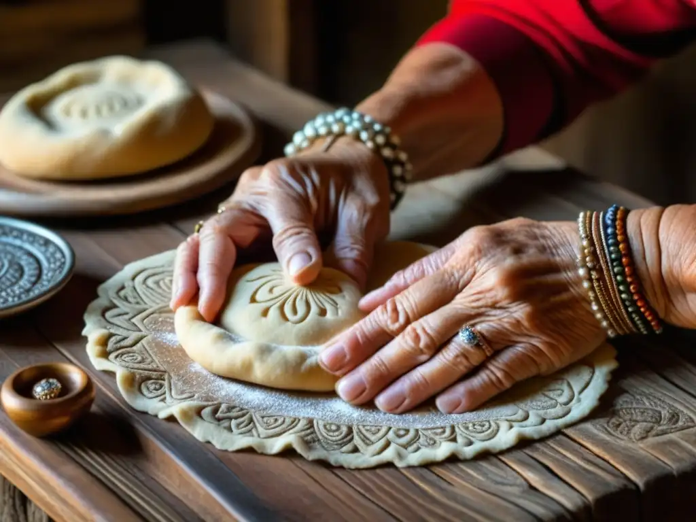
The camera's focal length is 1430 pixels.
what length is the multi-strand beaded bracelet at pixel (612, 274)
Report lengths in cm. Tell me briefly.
Best guess, 7.4 cm.
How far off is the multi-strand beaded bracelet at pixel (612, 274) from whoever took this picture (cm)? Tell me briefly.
Roughly 83.7 cm.
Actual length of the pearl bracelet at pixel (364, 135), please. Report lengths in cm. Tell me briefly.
About 8.0 cm.
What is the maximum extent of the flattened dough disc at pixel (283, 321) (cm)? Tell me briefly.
Around 15.4 cm, longest side.
